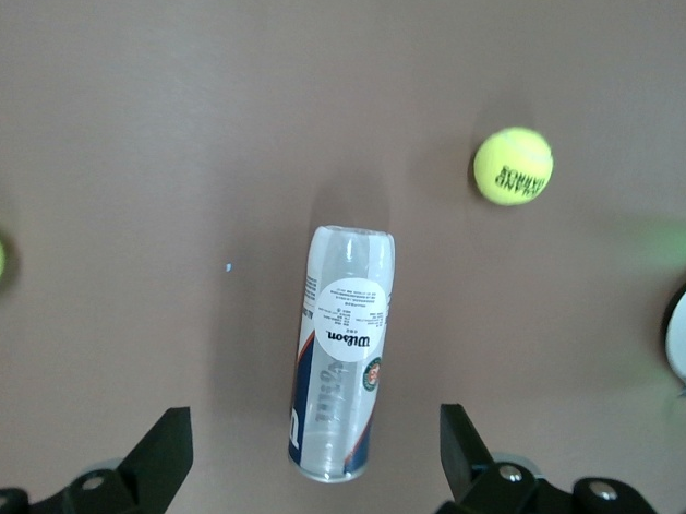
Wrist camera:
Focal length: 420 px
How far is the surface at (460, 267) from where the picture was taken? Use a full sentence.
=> The image puts the surface at (460, 267) at a depth of 43.1 cm.
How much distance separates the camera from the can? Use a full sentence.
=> Along the camera's viewing axis, the can is 34.2 cm out.
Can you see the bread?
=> no
